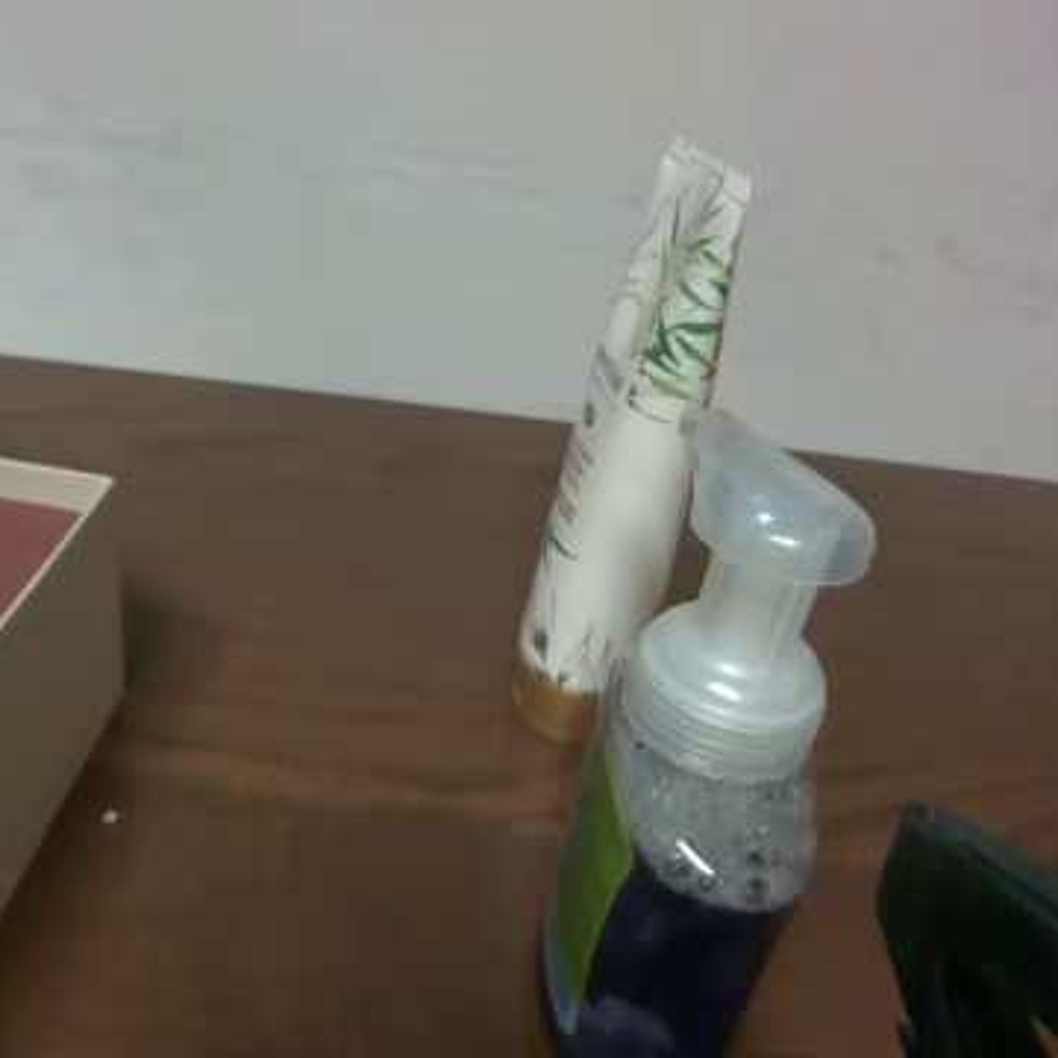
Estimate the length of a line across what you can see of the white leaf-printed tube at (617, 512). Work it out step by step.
Real size ≈ 20.4 cm
Edges: (557, 739), (712, 160)
Size in the image = √((712 − 557)² + (739 − 160)²) = 599 px
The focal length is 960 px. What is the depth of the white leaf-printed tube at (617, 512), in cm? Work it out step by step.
Depth = focal length × real size / size in the image = 960 × 20.4 / 599 = 32.7 cm
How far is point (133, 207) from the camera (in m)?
0.552
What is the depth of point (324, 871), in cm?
29.7
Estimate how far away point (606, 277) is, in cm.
56.3
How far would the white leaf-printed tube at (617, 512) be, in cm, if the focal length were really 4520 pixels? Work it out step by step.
Depth = focal length × real size / size in the image = 4520 × 20.4 / 599 = 153.9 cm
